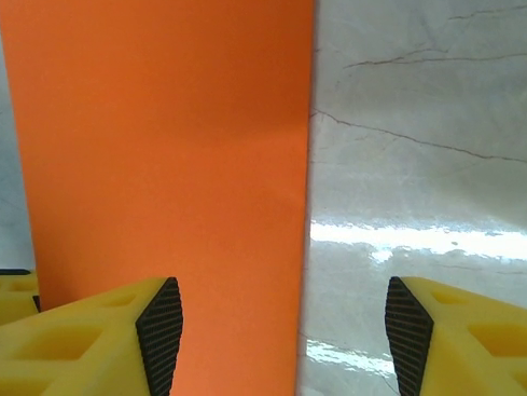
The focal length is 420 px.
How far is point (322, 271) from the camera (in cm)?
13.9
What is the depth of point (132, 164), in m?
0.132
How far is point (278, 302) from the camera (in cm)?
14.5
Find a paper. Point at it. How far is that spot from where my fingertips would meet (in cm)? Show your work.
Where the fingertips would meet: pixel (282, 298), depth ~ 9.3 cm
Paper: pixel (152, 94), depth ~ 12.4 cm
Forward = object depth - fingertip depth = 12.4 - 9.3 = 3.1 cm
Right of the fingertips ~ -3.8 cm
Down from the fingertips ~ -4.8 cm
Distance = sqrt(forward**2 + right**2 + down**2) = sqrt(3.1**2 + (-3.8)**2 + (-4.8)**2) = 6.9 cm
